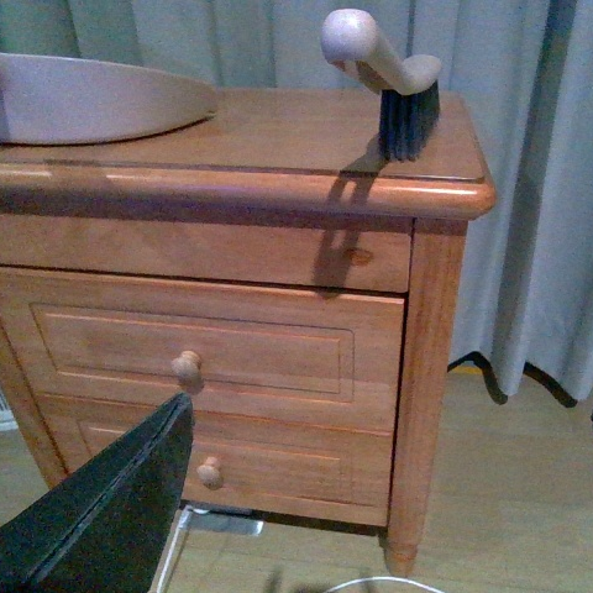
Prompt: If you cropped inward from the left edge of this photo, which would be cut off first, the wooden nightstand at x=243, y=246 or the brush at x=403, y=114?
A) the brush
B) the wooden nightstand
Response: B) the wooden nightstand

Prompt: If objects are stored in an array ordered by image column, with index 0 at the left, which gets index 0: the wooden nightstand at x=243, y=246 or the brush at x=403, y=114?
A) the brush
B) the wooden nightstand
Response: B) the wooden nightstand

